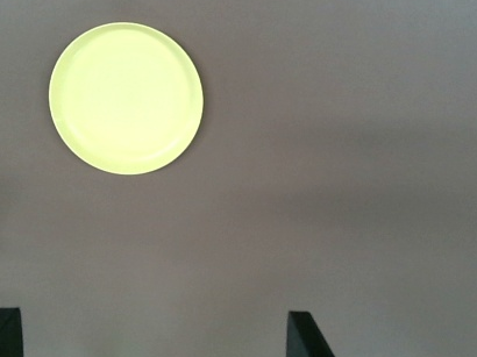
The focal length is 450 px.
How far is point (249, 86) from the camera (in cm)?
55.1
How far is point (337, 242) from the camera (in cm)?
61.4
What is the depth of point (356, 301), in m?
0.641
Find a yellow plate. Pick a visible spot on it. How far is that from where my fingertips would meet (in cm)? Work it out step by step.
Where the fingertips would meet: at (159, 322), depth ≈ 16.4 cm
Yellow plate: at (125, 86), depth ≈ 54.7 cm
Ahead = object depth - fingertip depth = 54.7 - 16.4 = 38.3 cm
Right of the fingertips ≈ -6.7 cm
Down from the fingertips ≈ -14.7 cm
Total distance = √(ahead² + right² + down²) = √(38.3² + (-6.7)² + (-14.7)²) = 41.6 cm
